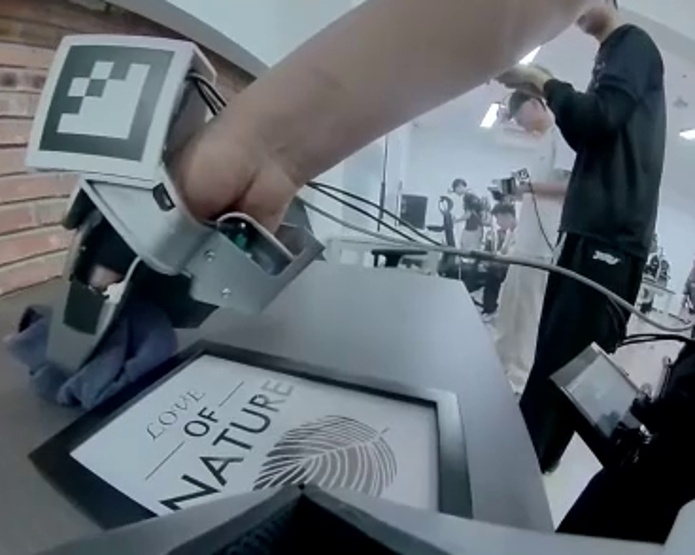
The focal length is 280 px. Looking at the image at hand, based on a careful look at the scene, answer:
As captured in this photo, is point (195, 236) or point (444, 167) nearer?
point (195, 236)

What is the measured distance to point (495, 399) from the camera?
202 millimetres

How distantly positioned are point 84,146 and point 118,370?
0.417 feet

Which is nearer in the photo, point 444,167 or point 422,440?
point 422,440

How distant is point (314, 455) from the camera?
120 millimetres

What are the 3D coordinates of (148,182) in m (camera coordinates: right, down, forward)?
(-0.077, -0.043, 0.099)

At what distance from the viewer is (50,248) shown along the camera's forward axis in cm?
42.9

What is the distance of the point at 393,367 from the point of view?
9.18 inches

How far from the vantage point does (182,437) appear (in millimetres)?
115

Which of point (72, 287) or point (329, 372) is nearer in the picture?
point (72, 287)

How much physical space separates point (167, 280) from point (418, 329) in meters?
0.263

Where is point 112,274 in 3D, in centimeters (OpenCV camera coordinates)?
(-11.6, -0.7, 11.6)

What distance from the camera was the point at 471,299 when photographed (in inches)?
20.10

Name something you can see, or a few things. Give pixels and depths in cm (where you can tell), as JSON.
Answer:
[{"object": "person", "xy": [610, 176]}, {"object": "cloth", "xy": [110, 353], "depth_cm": 13.1}]

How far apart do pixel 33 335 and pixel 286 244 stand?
0.561 feet

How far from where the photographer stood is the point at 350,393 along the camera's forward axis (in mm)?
177

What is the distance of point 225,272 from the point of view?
143mm

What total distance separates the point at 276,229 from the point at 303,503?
0.470ft
